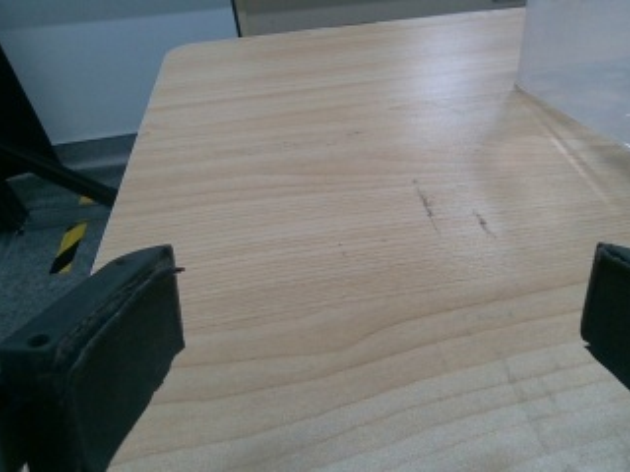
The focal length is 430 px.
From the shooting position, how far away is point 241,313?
0.21 metres

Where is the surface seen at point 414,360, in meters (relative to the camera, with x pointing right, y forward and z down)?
(0.043, 0.184, 0.055)

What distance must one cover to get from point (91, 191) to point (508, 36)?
111.9cm

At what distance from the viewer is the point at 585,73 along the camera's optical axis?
11.53 inches

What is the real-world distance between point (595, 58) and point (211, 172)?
27.7 cm

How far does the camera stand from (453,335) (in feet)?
0.63

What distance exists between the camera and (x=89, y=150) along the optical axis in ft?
4.97

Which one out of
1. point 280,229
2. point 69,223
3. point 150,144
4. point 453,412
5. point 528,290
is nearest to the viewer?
point 453,412

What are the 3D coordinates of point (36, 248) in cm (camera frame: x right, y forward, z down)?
(-84.3, 132.8, 3.9)

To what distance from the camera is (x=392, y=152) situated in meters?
0.30

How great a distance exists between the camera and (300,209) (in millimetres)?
267

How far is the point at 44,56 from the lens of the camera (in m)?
1.33

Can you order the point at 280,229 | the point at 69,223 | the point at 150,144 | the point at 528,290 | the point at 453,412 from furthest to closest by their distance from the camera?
the point at 69,223
the point at 150,144
the point at 280,229
the point at 528,290
the point at 453,412

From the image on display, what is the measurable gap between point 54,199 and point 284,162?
1494 mm

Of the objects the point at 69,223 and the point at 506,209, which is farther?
the point at 69,223

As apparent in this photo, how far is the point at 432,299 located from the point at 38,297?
126.3 centimetres

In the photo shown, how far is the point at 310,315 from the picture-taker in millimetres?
208

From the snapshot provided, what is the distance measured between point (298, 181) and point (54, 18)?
1.37 meters

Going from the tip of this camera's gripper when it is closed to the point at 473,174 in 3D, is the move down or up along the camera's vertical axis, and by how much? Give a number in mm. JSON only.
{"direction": "up", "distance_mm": 49}

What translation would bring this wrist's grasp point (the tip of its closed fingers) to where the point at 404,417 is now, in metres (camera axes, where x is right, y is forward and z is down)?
(0.021, 0.054, 0.064)

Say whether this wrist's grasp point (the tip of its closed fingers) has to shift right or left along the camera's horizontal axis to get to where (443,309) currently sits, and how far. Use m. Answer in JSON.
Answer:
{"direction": "right", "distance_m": 0.047}

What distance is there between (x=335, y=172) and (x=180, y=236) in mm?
110

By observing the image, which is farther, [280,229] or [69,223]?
[69,223]

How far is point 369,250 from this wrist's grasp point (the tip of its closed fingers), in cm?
12.4

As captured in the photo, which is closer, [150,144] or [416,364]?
[416,364]

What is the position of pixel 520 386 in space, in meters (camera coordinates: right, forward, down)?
(0.085, 0.171, 0.062)

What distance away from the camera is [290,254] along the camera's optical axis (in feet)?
0.79
